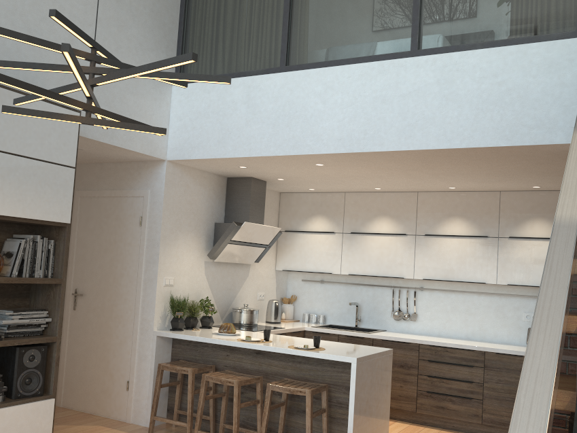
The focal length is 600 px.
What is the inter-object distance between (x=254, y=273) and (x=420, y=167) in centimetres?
256

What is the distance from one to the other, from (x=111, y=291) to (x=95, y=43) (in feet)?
12.2

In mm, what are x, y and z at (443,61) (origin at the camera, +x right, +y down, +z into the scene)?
(1121, -1120, 4366)

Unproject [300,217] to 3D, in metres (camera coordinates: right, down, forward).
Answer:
(0.14, 0.01, 7.19)

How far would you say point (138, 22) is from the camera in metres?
5.24

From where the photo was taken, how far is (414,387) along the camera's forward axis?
6.02 metres

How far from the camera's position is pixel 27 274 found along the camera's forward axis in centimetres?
404

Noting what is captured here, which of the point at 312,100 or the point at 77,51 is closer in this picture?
the point at 77,51

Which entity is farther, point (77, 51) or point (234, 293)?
point (234, 293)

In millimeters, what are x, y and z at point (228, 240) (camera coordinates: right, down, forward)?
(-598, 236, 5977)

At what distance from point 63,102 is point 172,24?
143 inches

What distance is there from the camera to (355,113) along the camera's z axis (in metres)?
4.67

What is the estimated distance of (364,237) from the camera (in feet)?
22.1

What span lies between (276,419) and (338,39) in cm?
315

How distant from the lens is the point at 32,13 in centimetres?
432

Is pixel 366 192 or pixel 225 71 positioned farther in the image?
pixel 366 192

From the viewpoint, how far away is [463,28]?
4366mm

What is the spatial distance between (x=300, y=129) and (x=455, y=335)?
3.05m

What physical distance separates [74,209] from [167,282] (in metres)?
1.33

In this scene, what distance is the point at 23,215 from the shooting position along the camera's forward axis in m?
3.86

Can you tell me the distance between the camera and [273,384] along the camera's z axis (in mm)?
4561

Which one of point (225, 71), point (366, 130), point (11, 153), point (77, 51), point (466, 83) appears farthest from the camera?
point (225, 71)

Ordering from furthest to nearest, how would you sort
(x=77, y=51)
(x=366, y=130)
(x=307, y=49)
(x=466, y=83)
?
(x=307, y=49)
(x=366, y=130)
(x=466, y=83)
(x=77, y=51)
